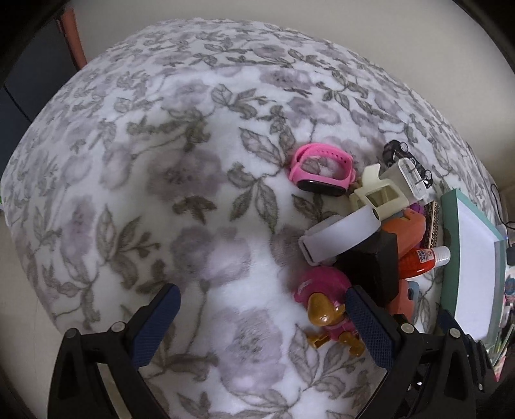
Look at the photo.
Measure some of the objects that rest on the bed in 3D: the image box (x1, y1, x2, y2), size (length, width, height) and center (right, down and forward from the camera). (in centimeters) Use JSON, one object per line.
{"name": "pink fitness band", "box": [288, 143, 356, 196], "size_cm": [6.6, 5.2, 1.6], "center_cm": [6.1, -3.8, 17.0]}

